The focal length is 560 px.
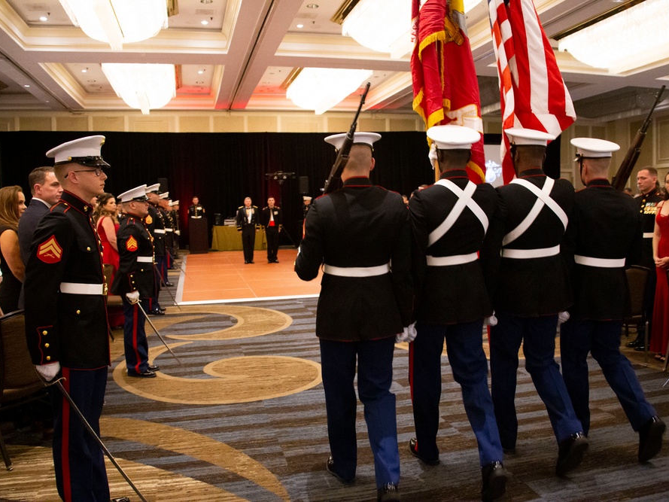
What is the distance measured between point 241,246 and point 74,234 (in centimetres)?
1442

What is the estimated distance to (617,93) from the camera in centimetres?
1517

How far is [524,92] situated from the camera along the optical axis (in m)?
3.47

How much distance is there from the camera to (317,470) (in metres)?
2.97

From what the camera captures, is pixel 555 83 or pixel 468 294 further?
pixel 555 83

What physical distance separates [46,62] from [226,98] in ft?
17.5

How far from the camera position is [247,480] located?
2.88m

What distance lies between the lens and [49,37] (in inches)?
380

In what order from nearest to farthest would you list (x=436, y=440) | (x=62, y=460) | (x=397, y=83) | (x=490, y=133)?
(x=62, y=460), (x=436, y=440), (x=397, y=83), (x=490, y=133)

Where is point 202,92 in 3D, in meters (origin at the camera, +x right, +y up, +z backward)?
(-3.70, 4.46, -15.87)

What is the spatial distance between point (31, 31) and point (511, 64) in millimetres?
9065

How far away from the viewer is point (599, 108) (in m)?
16.4

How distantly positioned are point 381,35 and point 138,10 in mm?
3633

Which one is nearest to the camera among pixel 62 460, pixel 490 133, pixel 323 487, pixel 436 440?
pixel 62 460

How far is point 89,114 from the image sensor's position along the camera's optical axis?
636 inches

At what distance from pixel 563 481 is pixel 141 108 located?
14.0 meters

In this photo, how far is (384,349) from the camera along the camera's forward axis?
260 cm

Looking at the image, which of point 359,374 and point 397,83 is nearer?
point 359,374

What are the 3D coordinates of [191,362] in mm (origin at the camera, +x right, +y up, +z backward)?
(-1295, -1010, -5124)

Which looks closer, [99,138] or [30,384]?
[99,138]

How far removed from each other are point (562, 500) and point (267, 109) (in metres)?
15.7

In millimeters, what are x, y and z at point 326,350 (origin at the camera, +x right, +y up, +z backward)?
(-39, -471, -2664)

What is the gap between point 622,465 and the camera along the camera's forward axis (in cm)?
289
